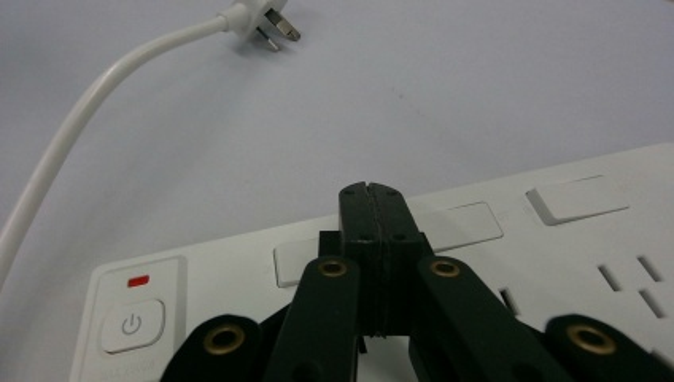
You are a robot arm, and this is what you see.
**Question:** Estimate the camera's range to the power button at (x=134, y=320). Tell me briefly.
**Answer:** Roughly 101 millimeters from the viewpoint.

**Question:** Of the plug and the white power strip, which one is farther from the camera? Answer in a sentence.
**Answer:** The plug, it's more distant.

**Question:** Could you tell me the width of the power button at (x=134, y=320)? Tell me briefly.
**Answer:** roughly 18 millimeters

